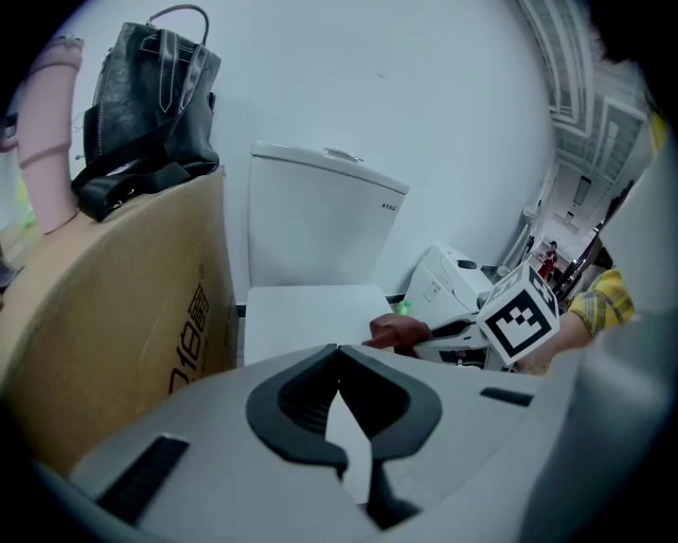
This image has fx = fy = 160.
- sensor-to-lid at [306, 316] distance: 322 mm
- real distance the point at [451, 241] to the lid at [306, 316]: 1025 mm
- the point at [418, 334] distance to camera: 223 mm
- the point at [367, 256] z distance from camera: 434 mm
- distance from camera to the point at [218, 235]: 384 mm
